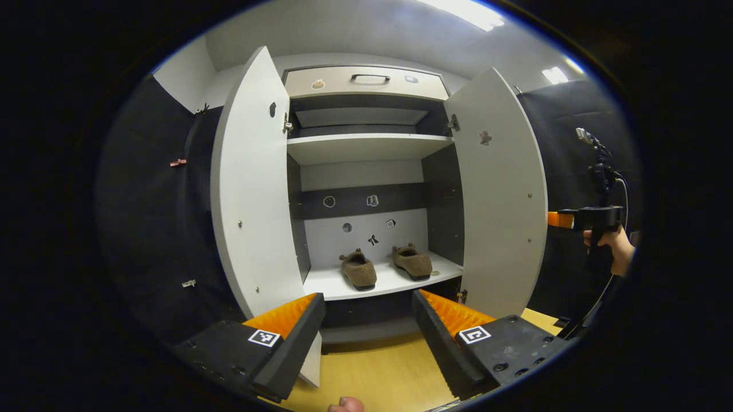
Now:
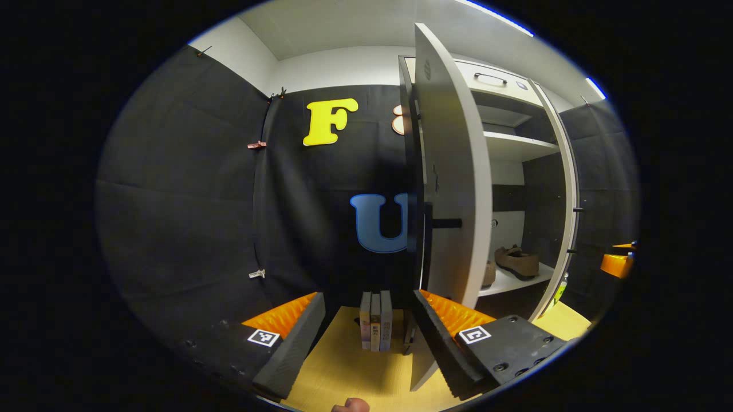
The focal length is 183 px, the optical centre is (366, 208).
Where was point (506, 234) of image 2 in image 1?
[406, 233]
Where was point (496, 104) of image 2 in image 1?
[379, 103]
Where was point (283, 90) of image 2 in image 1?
[206, 106]
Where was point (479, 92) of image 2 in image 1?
[353, 95]
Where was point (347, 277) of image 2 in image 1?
hidden
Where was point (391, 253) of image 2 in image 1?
hidden
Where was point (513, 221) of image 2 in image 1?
[414, 219]
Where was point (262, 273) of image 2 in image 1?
[192, 283]
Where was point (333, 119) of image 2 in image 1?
hidden
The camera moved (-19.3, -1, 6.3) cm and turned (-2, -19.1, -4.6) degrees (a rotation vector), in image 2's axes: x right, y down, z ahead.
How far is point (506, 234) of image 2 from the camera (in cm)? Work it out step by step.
Same point in image 1: (406, 233)
Lens distortion: too large to triangulate
Depth ≈ 58.5 cm
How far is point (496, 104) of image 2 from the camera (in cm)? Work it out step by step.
Same point in image 1: (379, 103)
Lens distortion: too large to triangulate
Depth ≈ 40.6 cm
